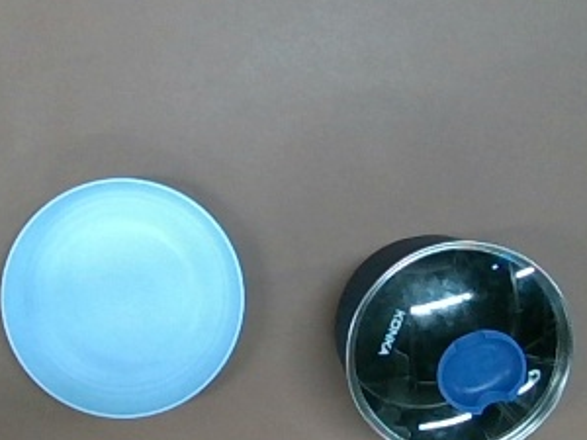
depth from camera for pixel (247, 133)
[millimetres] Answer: Maybe 633 millimetres.
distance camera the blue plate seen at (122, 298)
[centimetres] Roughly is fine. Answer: I'd estimate 63 centimetres.
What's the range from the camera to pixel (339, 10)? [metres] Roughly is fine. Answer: Looks like 0.63 metres.
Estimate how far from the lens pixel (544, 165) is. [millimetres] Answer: It's about 664 millimetres away.
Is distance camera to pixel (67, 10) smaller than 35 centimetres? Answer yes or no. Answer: no
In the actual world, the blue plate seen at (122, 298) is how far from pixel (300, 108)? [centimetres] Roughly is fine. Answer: The distance is about 22 centimetres.
